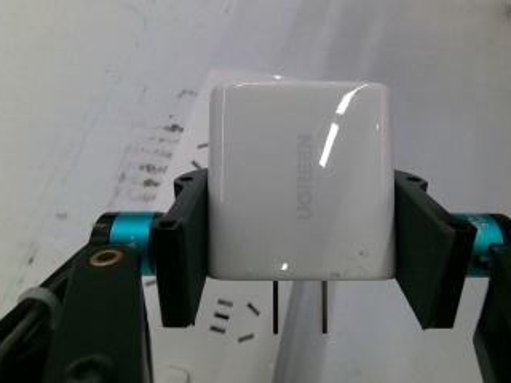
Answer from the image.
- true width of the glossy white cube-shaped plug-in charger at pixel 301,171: 4 centimetres
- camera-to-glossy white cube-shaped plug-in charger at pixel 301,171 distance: 8 centimetres
